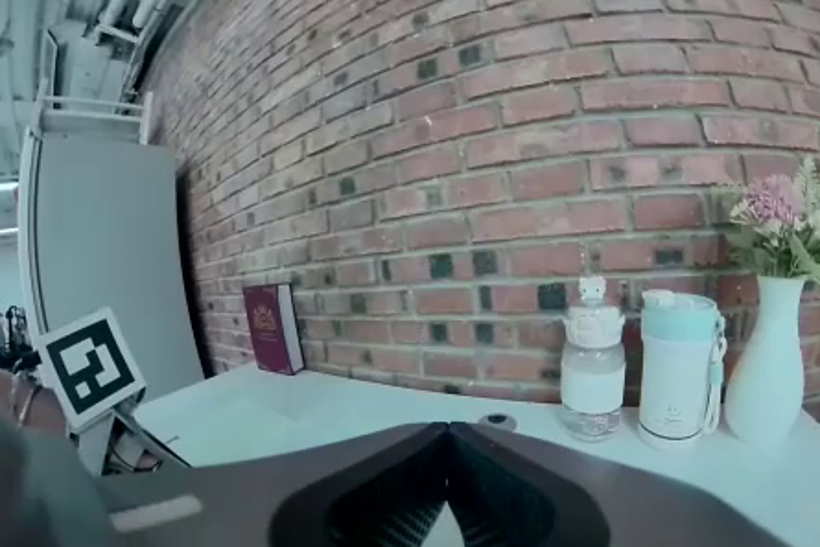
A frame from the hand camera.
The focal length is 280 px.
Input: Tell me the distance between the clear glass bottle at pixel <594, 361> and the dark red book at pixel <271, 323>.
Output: 65.9 centimeters
